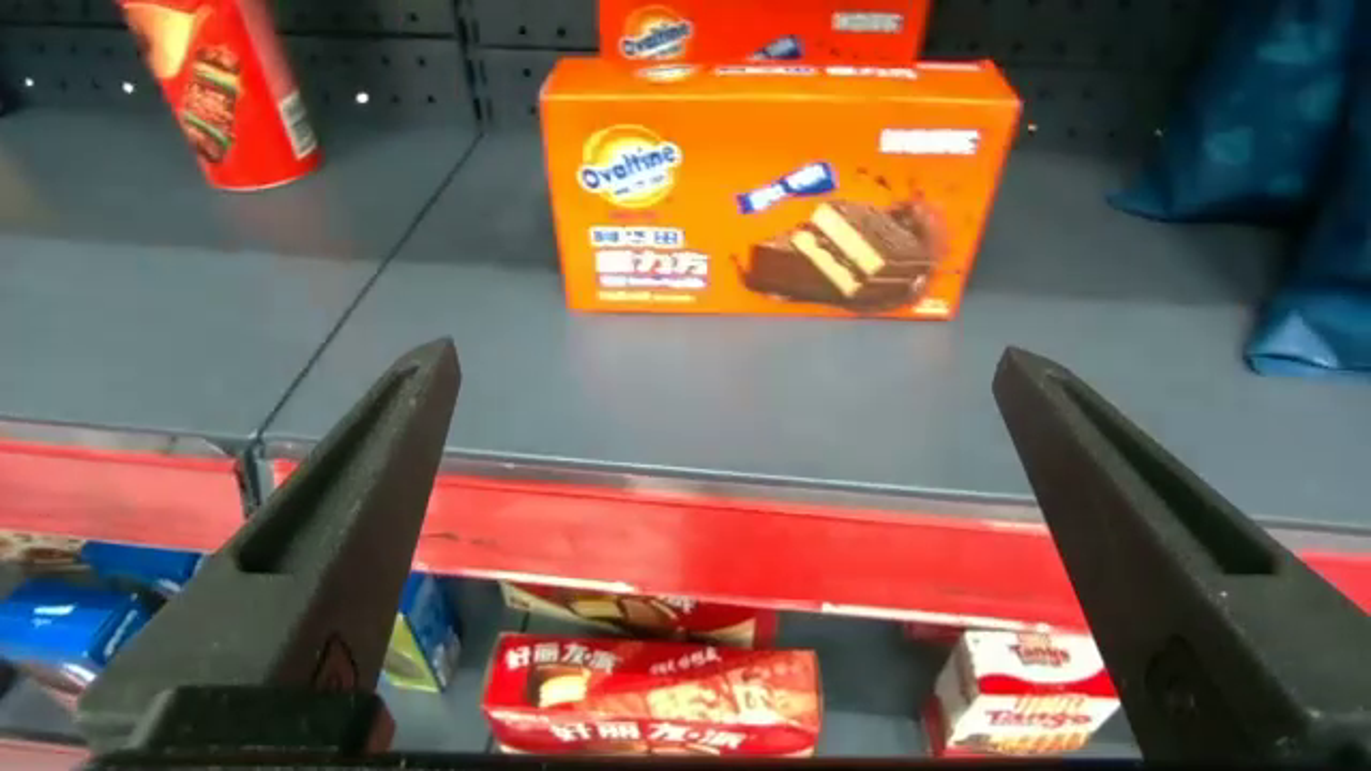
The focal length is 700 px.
[request] Is the blue bag at (1234, 168) most distant from the left or right edge of the photo?
[reply] Left
[request] Should the camera swing left or right to carry the blue bag at (1234, 168) away from the centre of the view?
[reply] Left
